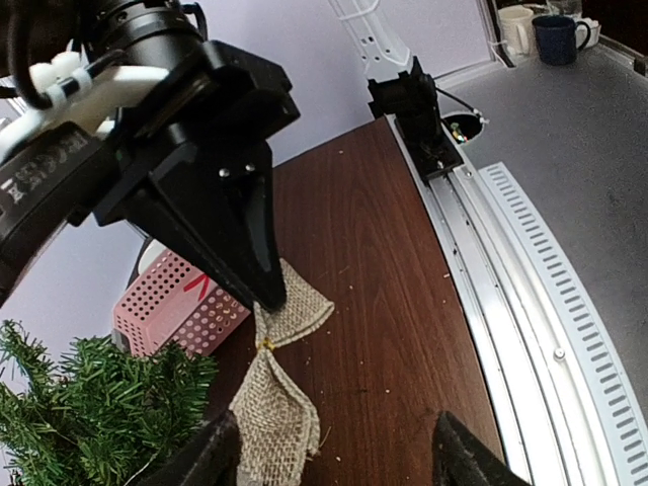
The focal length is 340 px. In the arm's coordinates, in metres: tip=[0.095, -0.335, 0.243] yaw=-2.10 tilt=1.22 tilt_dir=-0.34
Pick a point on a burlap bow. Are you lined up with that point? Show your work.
Burlap bow: at (277, 419)
Spot straight below the gripper: (456, 473)
Error right in the picture ≈ -0.022 m
Error up in the picture ≈ 0.006 m
Picture right, in the arm's axes = (cos(yaw), sin(yaw)) = (cos(-2.10), sin(-2.10)) = (-0.505, -0.863)
Picture up, in the arm's axes = (-sin(yaw), cos(yaw)) = (0.863, -0.505)
Move = error right × picture right + error up × picture up = -0.022 × (-0.505, -0.863) + 0.006 × (0.863, -0.505) = (0.016, 0.016) m
New position = tip + move = (0.095, -0.335) + (0.016, 0.016) = (0.111, -0.319) m
Length of the move = √(0.016² + 0.016²) = 0.023 m
Lined up (within 0.02 m)? 0.023 ≥ 0.02, so no
